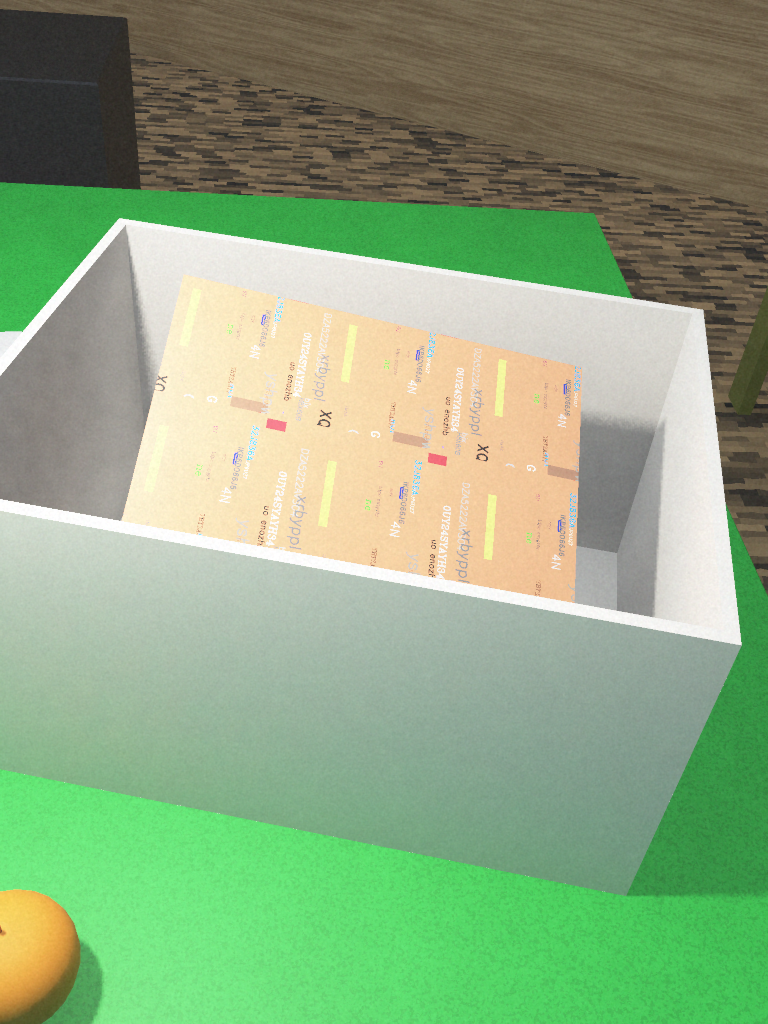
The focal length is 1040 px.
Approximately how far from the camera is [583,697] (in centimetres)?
49.9

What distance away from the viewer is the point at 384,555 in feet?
1.779

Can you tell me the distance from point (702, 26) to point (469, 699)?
2944 millimetres

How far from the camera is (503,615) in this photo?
47.2 cm

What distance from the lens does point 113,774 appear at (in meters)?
0.615

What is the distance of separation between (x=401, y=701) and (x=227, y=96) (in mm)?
3362

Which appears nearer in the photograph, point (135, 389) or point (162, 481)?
point (162, 481)

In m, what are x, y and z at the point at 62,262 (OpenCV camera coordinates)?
(-0.341, -0.265, 1.101)

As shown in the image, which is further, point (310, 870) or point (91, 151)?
point (91, 151)

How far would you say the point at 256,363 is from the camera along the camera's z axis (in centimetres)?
57.4

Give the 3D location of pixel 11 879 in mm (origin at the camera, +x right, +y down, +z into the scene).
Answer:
(-209, 206, 582)

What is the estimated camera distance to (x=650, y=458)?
0.742 metres

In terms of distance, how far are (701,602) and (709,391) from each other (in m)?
0.154

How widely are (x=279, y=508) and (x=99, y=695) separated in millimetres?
146

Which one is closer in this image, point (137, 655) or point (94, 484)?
point (137, 655)

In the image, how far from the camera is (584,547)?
82.3 cm

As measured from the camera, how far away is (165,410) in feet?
1.801

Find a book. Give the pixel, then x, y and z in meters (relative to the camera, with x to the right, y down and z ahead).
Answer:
(361, 443), at (-0.012, -0.037, 0.567)
